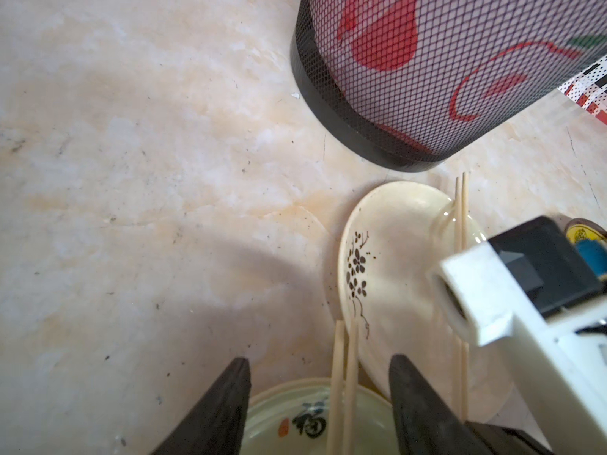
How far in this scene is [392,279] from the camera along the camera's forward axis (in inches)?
6.78

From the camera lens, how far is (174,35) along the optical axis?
7.42 inches

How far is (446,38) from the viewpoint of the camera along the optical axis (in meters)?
0.128

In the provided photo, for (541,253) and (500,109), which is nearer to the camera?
(541,253)

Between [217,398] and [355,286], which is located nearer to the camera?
[217,398]

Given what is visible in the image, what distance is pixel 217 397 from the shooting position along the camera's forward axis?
0.075 metres

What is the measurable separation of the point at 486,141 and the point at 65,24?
38.1 cm

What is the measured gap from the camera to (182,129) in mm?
165

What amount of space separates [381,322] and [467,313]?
0.244 feet

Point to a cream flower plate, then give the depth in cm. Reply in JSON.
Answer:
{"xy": [384, 256], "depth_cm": 17.5}

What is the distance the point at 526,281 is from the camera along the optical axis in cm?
8.5

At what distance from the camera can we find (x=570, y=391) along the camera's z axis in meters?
0.074

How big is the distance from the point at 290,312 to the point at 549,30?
7.20 inches

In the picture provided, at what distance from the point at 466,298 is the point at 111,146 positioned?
0.186 meters

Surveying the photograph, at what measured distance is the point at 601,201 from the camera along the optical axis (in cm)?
34.1

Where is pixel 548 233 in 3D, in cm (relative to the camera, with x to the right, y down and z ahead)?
(9.0, 0.2, 8.8)

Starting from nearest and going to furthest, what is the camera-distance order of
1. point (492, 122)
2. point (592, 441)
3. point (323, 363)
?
point (592, 441) < point (323, 363) < point (492, 122)

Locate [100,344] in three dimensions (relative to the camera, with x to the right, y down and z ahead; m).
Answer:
(-0.088, 0.048, 0.117)
